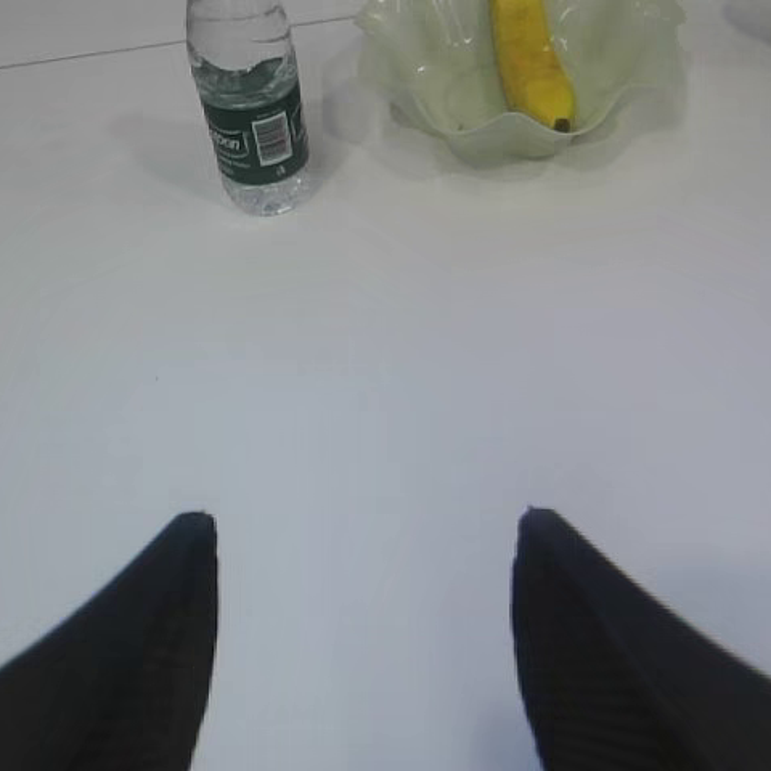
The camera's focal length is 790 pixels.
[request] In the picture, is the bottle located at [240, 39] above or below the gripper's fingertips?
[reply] In the picture, the bottle located at [240, 39] is above the gripper's fingertips.
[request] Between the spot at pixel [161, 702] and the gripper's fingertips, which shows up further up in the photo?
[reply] In the photo, the gripper's fingertips appear further up.
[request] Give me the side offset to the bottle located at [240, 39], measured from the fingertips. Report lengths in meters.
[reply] Something like 0.063 m to the left.
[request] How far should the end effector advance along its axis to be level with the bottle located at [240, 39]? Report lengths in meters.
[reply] 0.358 m.
